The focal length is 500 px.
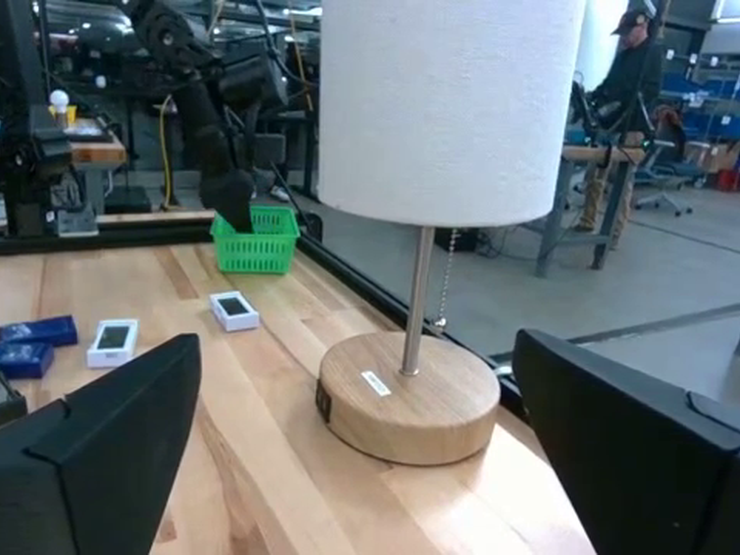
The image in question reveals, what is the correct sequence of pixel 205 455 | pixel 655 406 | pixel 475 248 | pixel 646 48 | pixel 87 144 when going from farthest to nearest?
1. pixel 475 248
2. pixel 646 48
3. pixel 87 144
4. pixel 205 455
5. pixel 655 406

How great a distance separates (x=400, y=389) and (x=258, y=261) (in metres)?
0.330

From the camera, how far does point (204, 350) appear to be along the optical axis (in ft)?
1.490

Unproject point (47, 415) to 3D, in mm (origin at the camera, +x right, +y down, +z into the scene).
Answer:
(-45, 19, 66)

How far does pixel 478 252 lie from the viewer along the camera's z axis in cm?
378.7

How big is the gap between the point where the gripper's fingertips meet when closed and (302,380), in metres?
0.333

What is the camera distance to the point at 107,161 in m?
1.507

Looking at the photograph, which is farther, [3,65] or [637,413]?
[3,65]

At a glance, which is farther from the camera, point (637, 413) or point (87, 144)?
point (87, 144)

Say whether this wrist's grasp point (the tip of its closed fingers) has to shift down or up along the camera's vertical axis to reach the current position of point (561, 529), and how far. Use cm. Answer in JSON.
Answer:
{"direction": "down", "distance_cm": 13.3}

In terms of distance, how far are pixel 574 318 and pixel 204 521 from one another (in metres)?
2.814

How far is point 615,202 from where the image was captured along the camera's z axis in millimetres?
3488

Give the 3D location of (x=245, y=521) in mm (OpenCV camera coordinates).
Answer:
(-72, 142, 285)

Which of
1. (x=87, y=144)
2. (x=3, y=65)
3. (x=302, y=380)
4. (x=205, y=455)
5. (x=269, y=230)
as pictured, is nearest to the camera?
(x=205, y=455)

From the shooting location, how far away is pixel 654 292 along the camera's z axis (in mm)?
3350

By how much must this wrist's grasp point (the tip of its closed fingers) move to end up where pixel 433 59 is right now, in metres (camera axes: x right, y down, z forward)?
(0.032, -0.128, 0.146)

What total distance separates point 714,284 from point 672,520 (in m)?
4.190

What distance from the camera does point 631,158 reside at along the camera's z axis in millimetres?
3245

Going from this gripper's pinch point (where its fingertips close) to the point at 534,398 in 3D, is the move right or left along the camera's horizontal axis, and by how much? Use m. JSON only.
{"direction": "right", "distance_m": 0.032}

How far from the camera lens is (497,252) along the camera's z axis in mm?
3817

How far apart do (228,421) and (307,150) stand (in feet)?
15.403

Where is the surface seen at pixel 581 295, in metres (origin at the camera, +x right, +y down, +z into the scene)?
(1.272, 0.107, 3.166)

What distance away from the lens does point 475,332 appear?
2.559 m

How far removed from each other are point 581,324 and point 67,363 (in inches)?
108.03

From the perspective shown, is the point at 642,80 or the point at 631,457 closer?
the point at 631,457

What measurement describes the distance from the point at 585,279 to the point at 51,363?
3473mm

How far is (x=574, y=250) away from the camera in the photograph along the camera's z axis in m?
4.065
